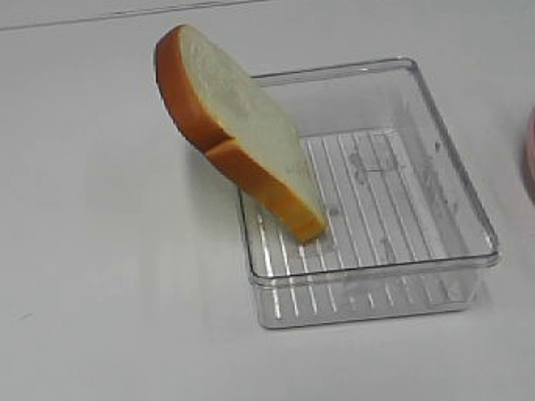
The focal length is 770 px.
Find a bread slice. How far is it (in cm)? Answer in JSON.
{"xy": [220, 110], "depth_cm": 43.2}
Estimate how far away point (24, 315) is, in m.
0.47
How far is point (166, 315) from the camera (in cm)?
46.3
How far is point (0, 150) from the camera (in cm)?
58.0
